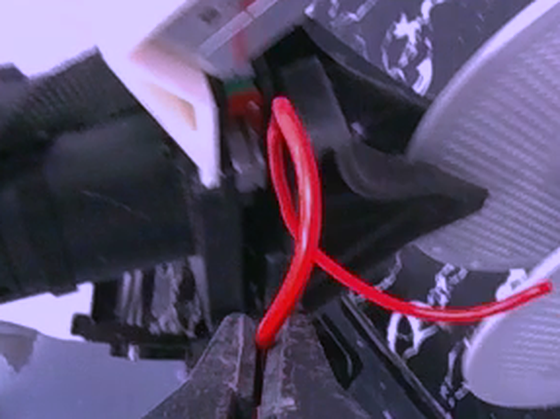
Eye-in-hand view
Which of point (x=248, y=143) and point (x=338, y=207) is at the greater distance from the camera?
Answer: point (x=338, y=207)
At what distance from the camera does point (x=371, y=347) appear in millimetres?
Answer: 518 mm
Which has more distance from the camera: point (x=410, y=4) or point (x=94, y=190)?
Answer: point (x=410, y=4)
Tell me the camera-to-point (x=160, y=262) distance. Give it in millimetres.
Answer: 226 mm
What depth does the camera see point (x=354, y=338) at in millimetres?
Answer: 528 mm
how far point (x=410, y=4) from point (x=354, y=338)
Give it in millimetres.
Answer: 214 mm
